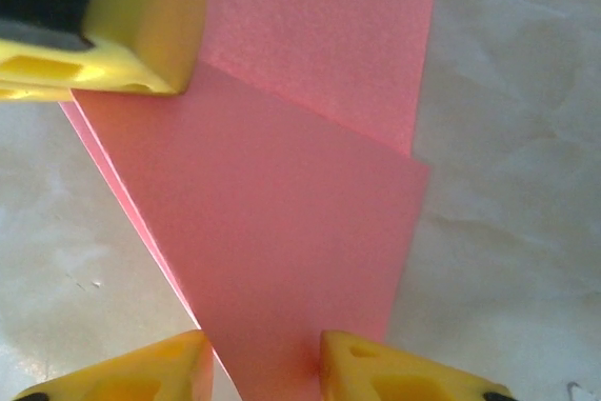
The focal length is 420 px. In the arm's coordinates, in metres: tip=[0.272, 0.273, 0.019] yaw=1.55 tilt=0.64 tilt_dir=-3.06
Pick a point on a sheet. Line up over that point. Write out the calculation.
Sheet: pixel (275, 222)
Where the gripper would land: (267, 350)
Error right in the image: about 0.001 m
Error up in the image: about 0.029 m
Image right, in the arm's axes = (cos(yaw), sin(yaw)) = (cos(1.55), sin(1.55)) = (0.021, 1.000)
Image up, in the arm's axes = (-sin(yaw), cos(yaw)) = (-1.000, 0.021)
Move = error right * image right + error up * image up = 0.001 * (0.021, 1.000) + 0.029 * (-1.000, 0.021) = (-0.029, 0.002) m
New position = tip + move = (0.272, 0.273) + (-0.029, 0.002) = (0.243, 0.275) m
Distance to move = sqrt((-0.029)^2 + 0.002^2) = 0.029 m
Lined up before moving (within 0.02 m)? 0.029 >= 0.02, so no
